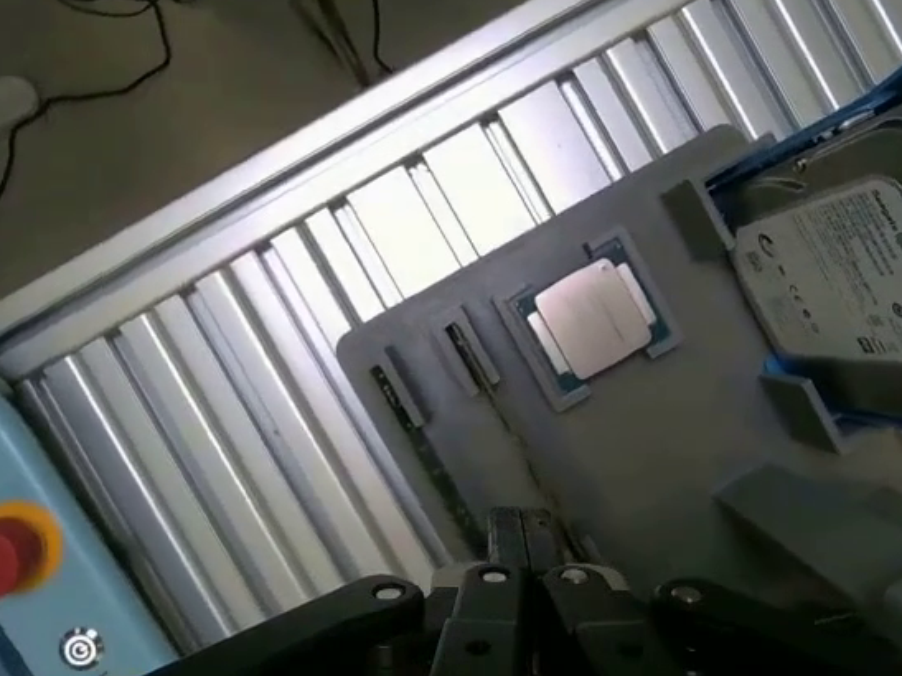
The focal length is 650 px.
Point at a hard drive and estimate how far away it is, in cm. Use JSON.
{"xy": [864, 256], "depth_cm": 19.5}
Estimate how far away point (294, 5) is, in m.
1.183
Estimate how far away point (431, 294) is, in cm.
29.1
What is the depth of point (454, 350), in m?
0.267
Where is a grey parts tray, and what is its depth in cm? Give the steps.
Position in the image: (627, 449)
Endpoints: (436, 523), (764, 339)
Span in pixels = sqrt((764 - 436)^2 + (523 - 339)^2) = 376 px
Actual span: about 16.9 cm
Depth = focal length * actual span / span in pixels = 650 * 16.9 / 376 = 29.2 cm
